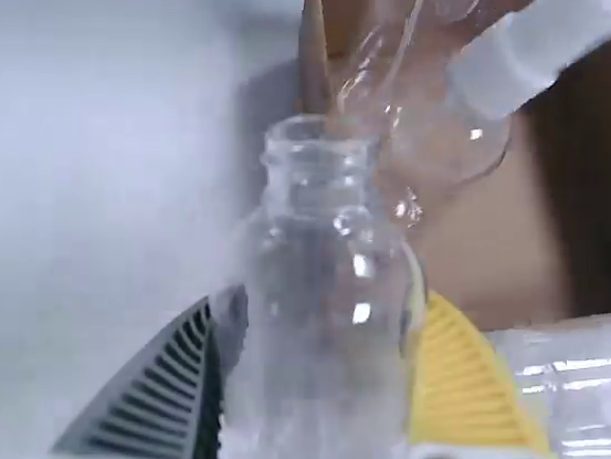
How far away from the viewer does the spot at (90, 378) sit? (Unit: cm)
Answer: Roughly 21.6 centimeters
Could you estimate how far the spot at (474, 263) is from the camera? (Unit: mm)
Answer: Roughly 256 millimeters
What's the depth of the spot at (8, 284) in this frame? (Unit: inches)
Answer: Roughly 8.9 inches
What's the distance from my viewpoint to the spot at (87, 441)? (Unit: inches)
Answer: Roughly 3.1 inches
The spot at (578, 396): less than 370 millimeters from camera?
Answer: Yep
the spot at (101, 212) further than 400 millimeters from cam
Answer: Nope
